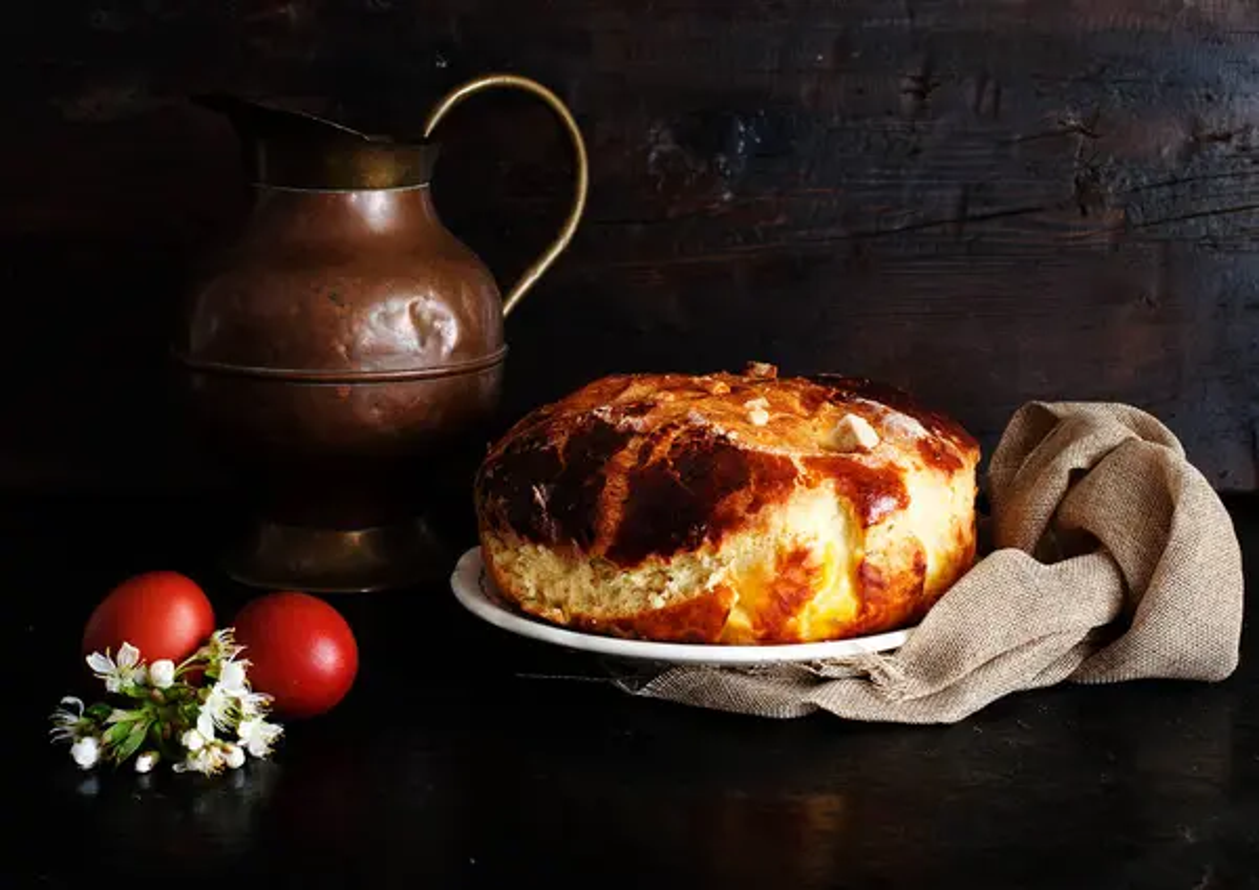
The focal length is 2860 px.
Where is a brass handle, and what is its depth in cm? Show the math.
Location: (575, 150)
Edges: (498, 74), (555, 261)
Size in pixels = √((555 − 498)² + (261 − 74)²) = 195 px
True size ≈ 9.5 cm
Depth = focal length × true size / size in pixels = 2860 × 9.5 / 195 = 139.3 cm
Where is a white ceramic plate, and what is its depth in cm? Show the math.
Location: (641, 649)
Edges: (456, 595), (901, 645)
Size in pixels = √((901 − 456)² + (645 − 595)²) = 448 px
True size ≈ 19.1 cm
Depth = focal length × true size / size in pixels = 2860 × 19.1 / 448 = 121.9 cm
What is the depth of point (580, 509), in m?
1.19
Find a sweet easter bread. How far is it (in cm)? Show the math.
Location: (731, 509)
Edges: (479, 513), (974, 500)
Size in pixels = √((974 − 479)² + (513 − 500)²) = 495 px
True size ≈ 20.6 cm
Depth = focal length × true size / size in pixels = 2860 × 20.6 / 495 = 119.0 cm
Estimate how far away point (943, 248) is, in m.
1.50
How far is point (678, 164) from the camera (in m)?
1.49
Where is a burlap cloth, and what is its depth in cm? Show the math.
Location: (1039, 588)
Edges: (632, 693), (1224, 509)
Size in pixels = √((1224 − 632)² + (693 − 509)²) = 620 px
True size ≈ 26.3 cm
Depth = focal length × true size / size in pixels = 2860 × 26.3 / 620 = 121.3 cm
